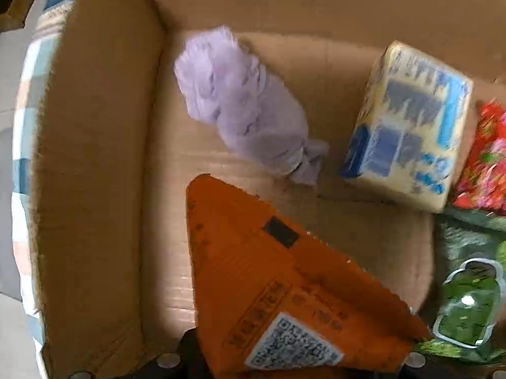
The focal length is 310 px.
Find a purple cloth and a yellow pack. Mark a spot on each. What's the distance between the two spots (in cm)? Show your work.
Purple cloth: at (243, 111), depth ~ 15.2 cm
Yellow pack: at (409, 128), depth ~ 16.5 cm
Offset across the image ~ 9.4 cm
Depth offset = 16.5 - 15.2 = 1.3 cm
Total distance = sqrt(offset across the image**2 + depth offset**2) = sqrt(9.4**2 + 1.3**2) = 9.5 cm
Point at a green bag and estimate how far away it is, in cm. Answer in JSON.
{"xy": [474, 285], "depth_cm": 16.7}
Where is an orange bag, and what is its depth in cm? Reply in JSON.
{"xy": [284, 304], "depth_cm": 7.2}
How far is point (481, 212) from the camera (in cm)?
17.8
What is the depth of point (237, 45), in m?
0.14
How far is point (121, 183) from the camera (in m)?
0.16
